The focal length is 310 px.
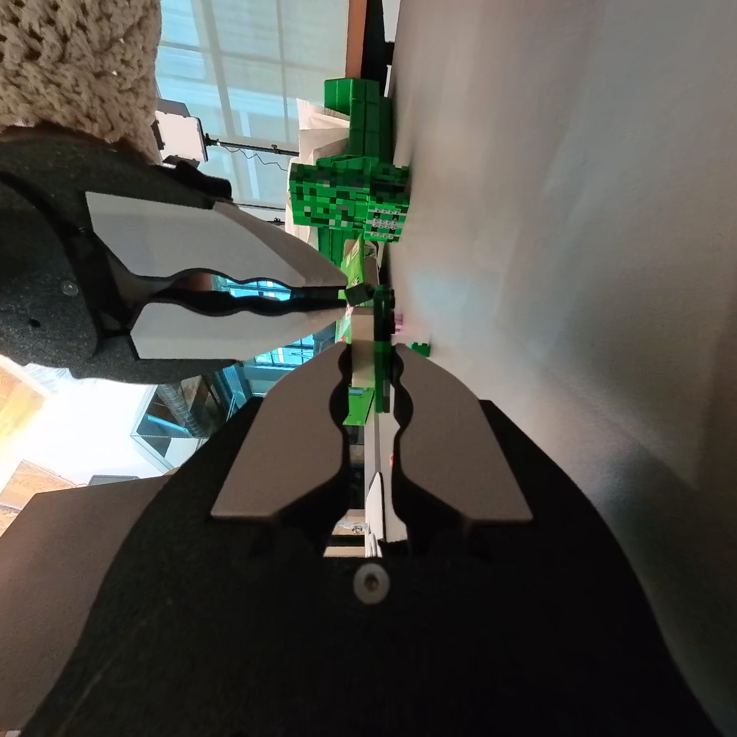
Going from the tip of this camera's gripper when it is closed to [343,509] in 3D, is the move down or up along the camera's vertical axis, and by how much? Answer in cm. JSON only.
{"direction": "down", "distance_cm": 4.4}

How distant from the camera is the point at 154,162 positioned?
17.8 centimetres

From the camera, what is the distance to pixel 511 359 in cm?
13.9

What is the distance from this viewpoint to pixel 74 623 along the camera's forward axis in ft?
1.250

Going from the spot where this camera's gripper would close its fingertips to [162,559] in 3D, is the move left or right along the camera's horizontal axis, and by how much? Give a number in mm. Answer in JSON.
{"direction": "left", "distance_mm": 37}

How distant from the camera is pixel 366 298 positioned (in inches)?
5.09

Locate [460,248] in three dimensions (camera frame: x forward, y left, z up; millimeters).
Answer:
(207, -61, 80)

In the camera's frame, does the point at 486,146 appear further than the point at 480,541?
Yes

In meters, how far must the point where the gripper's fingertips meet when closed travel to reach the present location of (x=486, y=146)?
0.141

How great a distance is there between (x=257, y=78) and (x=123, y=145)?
4339 mm

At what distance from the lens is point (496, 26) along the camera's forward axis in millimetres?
176

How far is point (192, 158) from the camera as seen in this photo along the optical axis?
1803 millimetres

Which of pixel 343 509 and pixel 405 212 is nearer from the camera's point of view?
pixel 343 509

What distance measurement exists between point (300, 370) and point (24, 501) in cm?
423.8

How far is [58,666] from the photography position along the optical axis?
35.1cm

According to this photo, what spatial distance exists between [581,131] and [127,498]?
68.5cm

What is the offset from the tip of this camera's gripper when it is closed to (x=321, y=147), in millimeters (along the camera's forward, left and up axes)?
(360, 77, 350)

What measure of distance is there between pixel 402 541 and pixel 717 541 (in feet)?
0.887

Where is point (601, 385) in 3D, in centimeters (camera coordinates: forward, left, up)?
(9.2, -6.9, -0.5)

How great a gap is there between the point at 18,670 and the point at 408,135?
0.800 meters

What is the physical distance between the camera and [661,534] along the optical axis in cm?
7.2

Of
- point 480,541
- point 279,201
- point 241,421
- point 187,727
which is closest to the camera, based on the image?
point 187,727

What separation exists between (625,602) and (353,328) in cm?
10.4

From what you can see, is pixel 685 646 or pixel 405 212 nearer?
pixel 685 646

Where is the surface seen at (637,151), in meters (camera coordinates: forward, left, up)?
(0.085, -0.074, 0.059)

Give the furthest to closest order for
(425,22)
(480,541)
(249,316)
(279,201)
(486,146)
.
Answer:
(279,201) > (425,22) > (486,146) > (249,316) > (480,541)

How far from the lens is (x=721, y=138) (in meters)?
0.066
